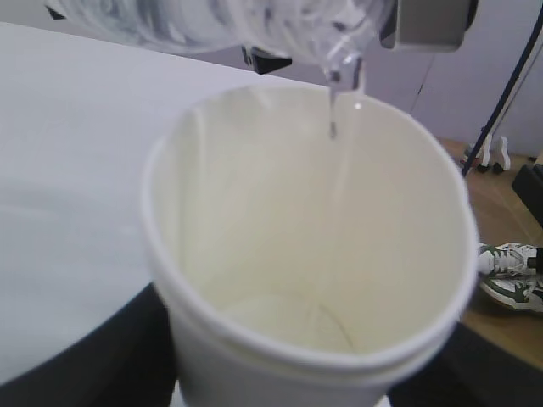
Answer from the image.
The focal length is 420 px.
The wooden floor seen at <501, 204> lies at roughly 184 centimetres from the camera.
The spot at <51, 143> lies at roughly 32 centimetres from the camera.
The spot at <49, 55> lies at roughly 44 centimetres from the camera.
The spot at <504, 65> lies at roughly 194 centimetres from the camera.
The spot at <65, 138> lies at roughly 33 centimetres from the camera.
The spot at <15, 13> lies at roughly 53 centimetres from the camera.
